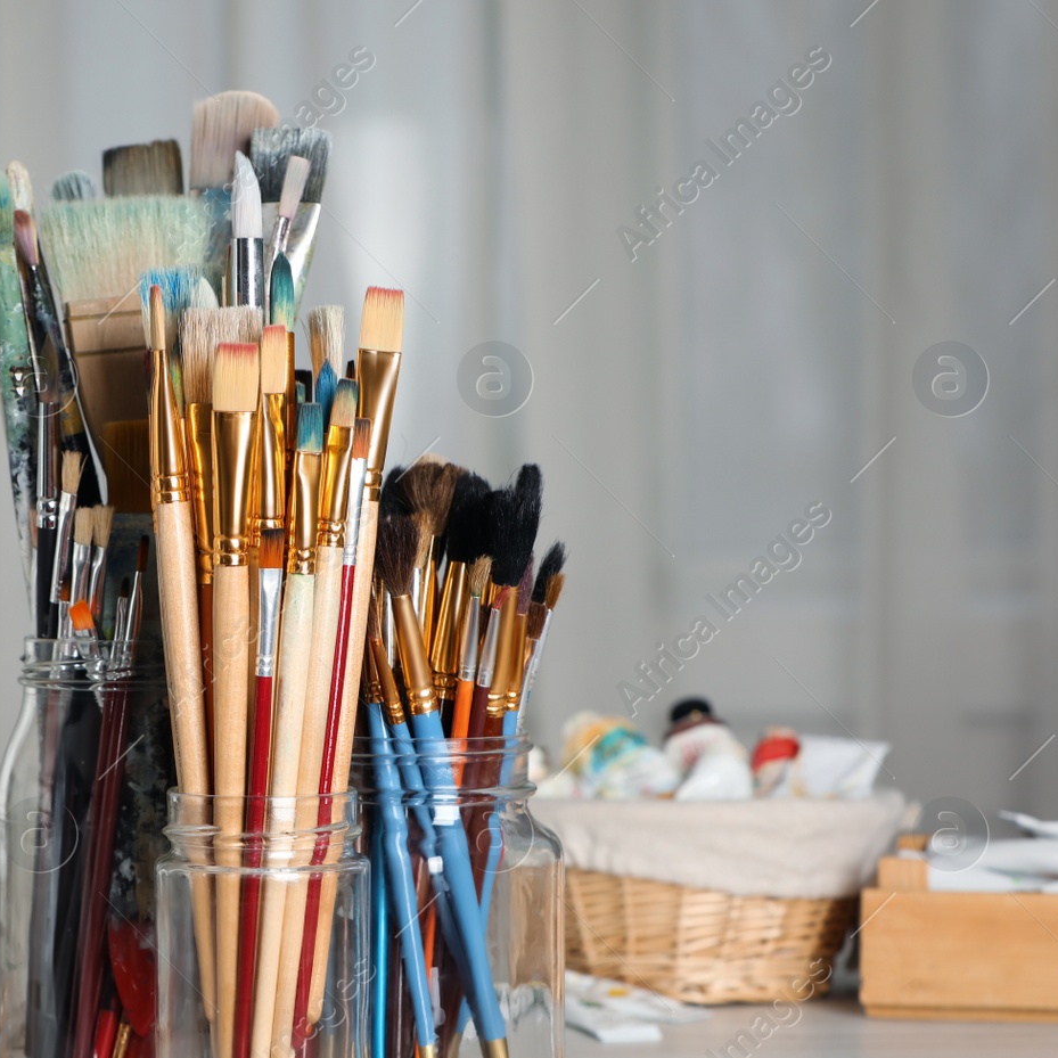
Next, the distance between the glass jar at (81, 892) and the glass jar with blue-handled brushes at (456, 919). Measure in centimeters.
13.2 centimetres.
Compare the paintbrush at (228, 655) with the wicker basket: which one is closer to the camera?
The paintbrush.
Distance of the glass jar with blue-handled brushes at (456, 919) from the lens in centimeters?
82.9 centimetres.
